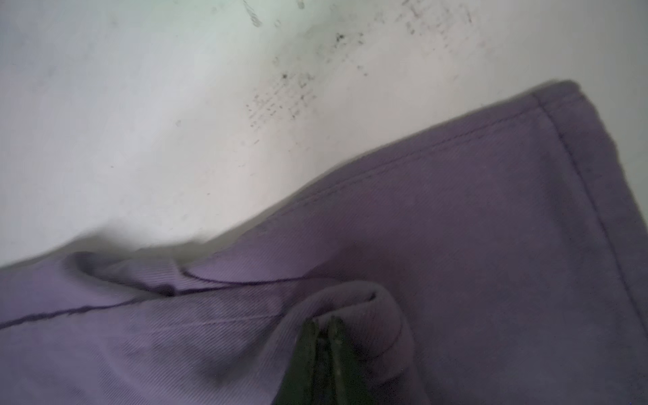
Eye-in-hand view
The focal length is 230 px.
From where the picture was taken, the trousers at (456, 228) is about 10.3 cm away.
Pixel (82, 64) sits 19.1 cm from the camera.
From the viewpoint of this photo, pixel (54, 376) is 13.8 cm away.
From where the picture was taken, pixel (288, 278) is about 12.5 cm away.
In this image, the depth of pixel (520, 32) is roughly 10.3 cm.
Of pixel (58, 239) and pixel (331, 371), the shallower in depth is pixel (331, 371).
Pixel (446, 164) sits 10.6 cm from the camera.
